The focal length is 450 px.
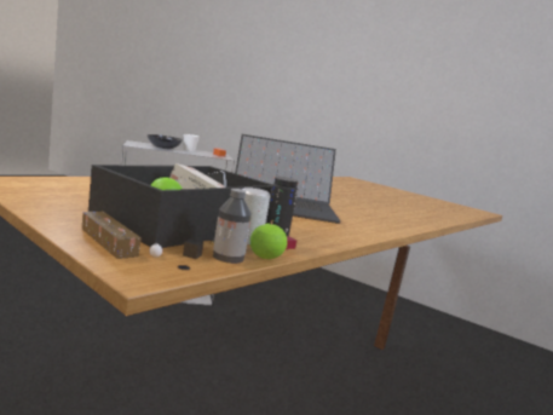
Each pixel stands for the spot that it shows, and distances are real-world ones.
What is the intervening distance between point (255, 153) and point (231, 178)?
423 mm

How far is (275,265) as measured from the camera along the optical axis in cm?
92.4

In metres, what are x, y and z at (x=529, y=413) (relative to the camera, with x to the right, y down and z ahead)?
(1.152, 0.941, 2.147)

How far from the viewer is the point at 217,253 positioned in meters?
0.890

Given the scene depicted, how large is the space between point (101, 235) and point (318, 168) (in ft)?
3.171

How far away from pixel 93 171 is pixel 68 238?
0.208 metres

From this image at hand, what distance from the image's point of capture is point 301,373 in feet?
6.867

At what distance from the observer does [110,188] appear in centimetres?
96.4

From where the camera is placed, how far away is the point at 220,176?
3.868ft

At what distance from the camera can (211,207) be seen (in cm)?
98.1

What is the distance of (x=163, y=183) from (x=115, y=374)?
1209 mm

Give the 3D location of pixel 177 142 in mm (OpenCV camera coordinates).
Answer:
(-534, -352, 2391)

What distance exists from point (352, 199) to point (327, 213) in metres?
0.472

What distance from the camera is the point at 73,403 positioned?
1.593 m

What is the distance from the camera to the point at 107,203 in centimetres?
97.7

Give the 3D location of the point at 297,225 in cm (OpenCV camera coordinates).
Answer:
(5.7, 5.1, 128.8)

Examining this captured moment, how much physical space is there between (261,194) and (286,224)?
13.2 cm

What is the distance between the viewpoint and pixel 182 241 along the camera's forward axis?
3.075 feet
